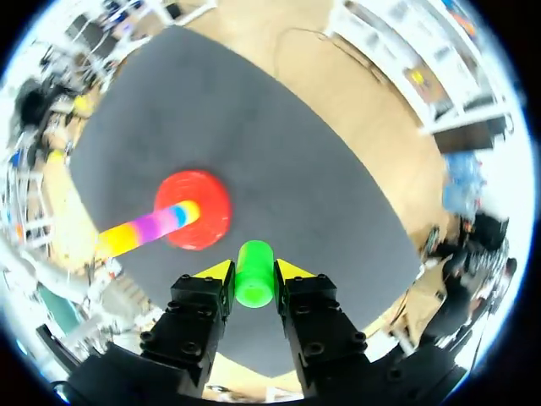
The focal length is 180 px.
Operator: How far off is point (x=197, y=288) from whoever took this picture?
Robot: 75 millimetres
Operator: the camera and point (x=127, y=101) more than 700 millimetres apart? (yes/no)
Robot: no
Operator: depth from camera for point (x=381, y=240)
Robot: 359 millimetres
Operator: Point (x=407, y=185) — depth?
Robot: 1029 millimetres
